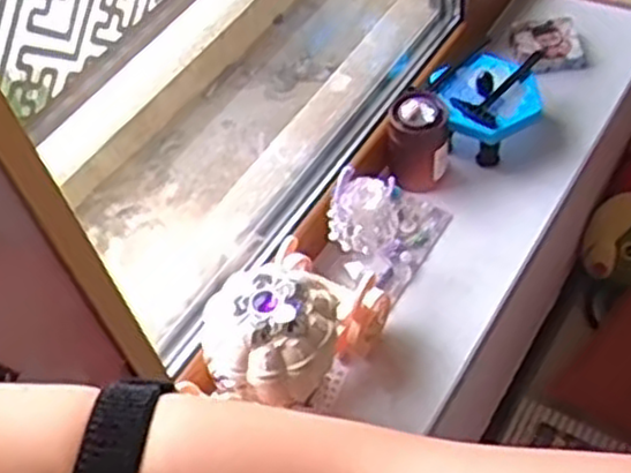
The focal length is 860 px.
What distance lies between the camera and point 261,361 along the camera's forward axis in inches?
28.25

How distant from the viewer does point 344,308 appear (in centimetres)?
88.5

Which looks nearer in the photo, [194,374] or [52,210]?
[52,210]

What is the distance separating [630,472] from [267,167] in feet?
2.41

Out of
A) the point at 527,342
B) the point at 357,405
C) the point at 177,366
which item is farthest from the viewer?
the point at 527,342

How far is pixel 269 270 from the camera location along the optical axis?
77.5cm

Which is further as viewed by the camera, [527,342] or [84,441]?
[527,342]

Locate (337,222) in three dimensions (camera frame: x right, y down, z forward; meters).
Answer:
(0.022, -0.014, 0.866)

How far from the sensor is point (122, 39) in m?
1.98

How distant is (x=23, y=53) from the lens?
1.75 m

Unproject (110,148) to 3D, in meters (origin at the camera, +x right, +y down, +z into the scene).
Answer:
(-0.462, -0.199, 1.956)

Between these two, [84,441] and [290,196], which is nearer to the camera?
[84,441]

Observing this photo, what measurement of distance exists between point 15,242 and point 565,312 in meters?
1.28

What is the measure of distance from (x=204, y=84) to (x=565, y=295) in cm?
102.0

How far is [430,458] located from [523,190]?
762 mm

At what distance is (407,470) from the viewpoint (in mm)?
294

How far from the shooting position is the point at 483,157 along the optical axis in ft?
3.31

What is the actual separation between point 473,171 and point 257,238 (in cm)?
28.1

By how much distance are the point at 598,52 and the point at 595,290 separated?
54.8 cm

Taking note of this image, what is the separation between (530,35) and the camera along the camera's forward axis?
3.663 ft

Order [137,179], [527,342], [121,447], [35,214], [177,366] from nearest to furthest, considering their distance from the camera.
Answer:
[121,447]
[35,214]
[177,366]
[527,342]
[137,179]

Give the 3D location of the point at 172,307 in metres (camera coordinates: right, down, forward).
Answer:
(-0.138, 0.069, 0.838)

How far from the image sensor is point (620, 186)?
165.5cm
